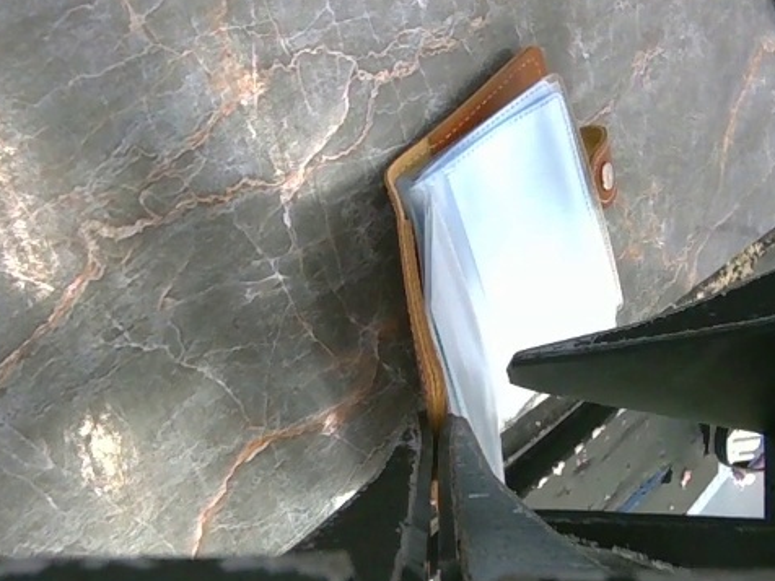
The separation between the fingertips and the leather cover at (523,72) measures 12.9 centimetres.
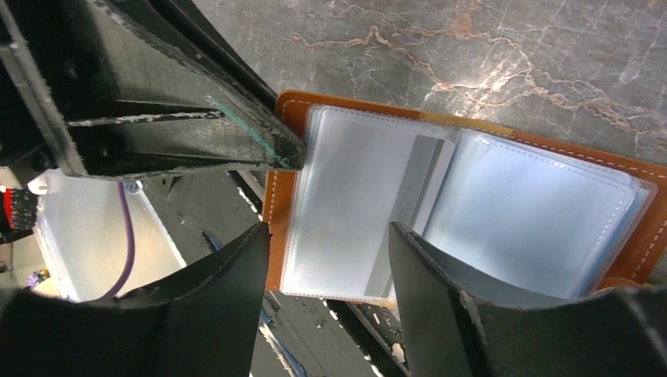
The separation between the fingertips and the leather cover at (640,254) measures 11.4 centimetres.
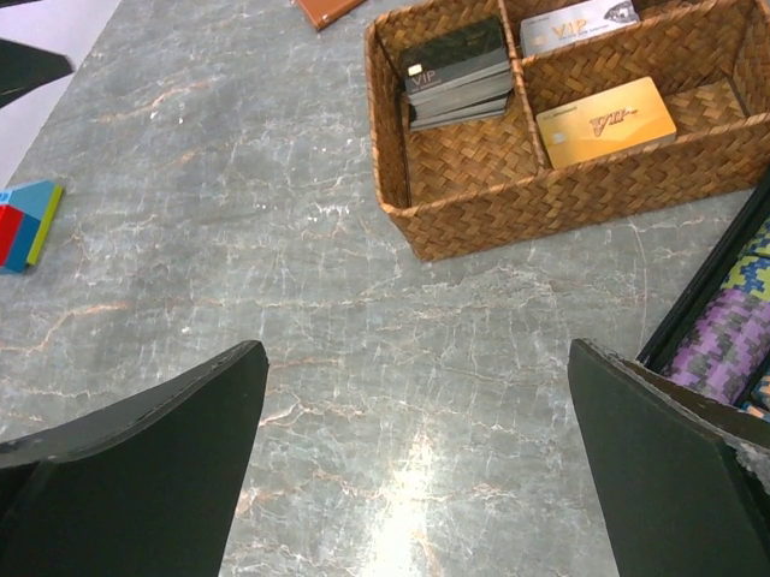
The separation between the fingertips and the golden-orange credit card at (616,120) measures 29.5 centimetres.
